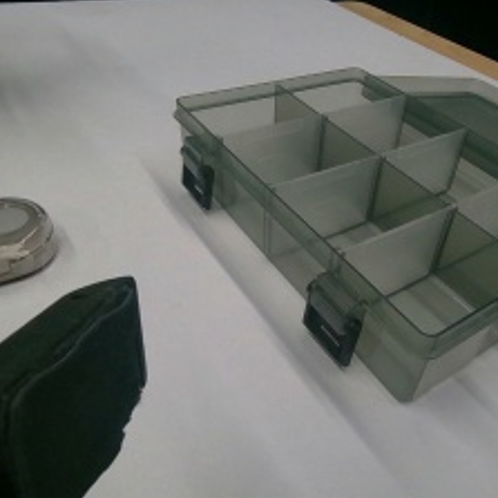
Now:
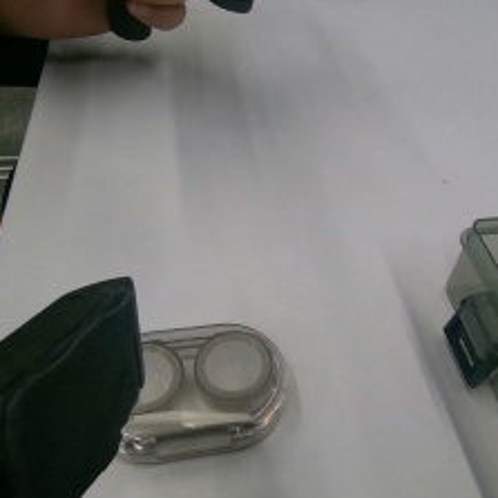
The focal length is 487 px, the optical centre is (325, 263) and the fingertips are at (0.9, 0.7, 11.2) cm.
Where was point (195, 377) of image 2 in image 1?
out of view
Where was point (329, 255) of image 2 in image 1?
[89, 166]
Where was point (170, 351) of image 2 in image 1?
out of view
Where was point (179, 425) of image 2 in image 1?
out of view
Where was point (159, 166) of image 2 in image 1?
out of view
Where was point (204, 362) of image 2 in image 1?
out of view
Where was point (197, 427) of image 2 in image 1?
out of view
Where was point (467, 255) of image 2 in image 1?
[180, 123]
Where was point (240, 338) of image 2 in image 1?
[7, 206]
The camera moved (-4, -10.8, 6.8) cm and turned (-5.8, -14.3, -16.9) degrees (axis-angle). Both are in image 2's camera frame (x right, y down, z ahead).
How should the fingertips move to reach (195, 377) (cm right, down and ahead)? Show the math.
In image 1: out of view, so can't triangulate
Depth ≈ 16.2 cm
Right of the camera = (x - centre x) · depth / focal length = (195 - 325) · 16.2 / 487 = -4.3 cm
Down from the camera = (y - centre y) · depth / focal length = (377 - 263) · 16.2 / 487 = 3.8 cm
Offset = (right, down, depth) - fingertips = (-4.3, 3.8, 16.2) - (0.9, 0.7, 11.2) = (-5.2, 3.1, 5.0) cm
Between the fingers? no
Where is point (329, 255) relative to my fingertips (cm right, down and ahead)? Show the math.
In image 1: (89, 166)
Lens distortion: small
Without the rotation = (89, 166) rotated by (5.8, 14.3, 16.9) degrees = (262, 78)
Shift in y = 78 - 255 = -177 px
Pixels from centre = 78 - 263 = -185 px
Depth = (focal length · move down - pixels from centre · move ahead) / shift = (487 · (-10.8) - (-185) · 6.8) / (-177) = (-5259.6 - (-1258)) / (-177) = -4001.6 / (-177) = 22.6 cm
Right of the camera = (x - centre x) · depth / focal length = (329 - 325) · 22.6 / 487 = 0.2 cm
Down from the camera = (y - centre y) · depth / focal length = (255 - 263) · 22.6 / 487 = -0.4 cm
Offset = (right, down, depth) - fingertips = (0.2, -0.4, 22.6) - (0.9, 0.7, 11.2) = (-0.7, -1.1, 11.4) cm
Between the fingers? no
